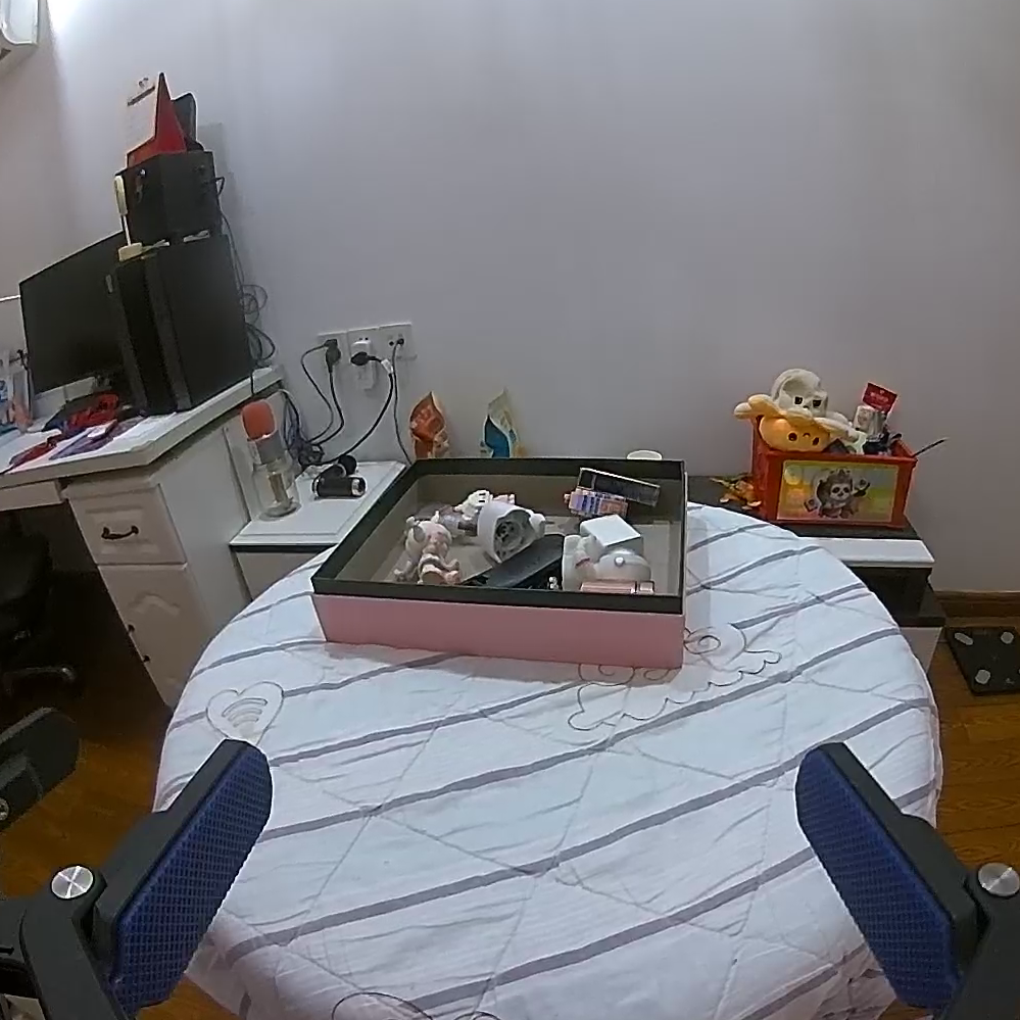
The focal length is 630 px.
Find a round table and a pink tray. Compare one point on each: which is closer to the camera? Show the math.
Round table: pixel (541, 820), depth ≈ 33.6 cm
Pink tray: pixel (506, 631), depth ≈ 45.0 cm
Compare the depths: 33.6 < 45.0
Closer to the camera: round table
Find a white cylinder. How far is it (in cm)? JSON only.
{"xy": [506, 528], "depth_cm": 55.6}
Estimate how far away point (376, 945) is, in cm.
27.1
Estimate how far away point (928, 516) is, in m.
1.393
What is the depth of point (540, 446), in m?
1.493
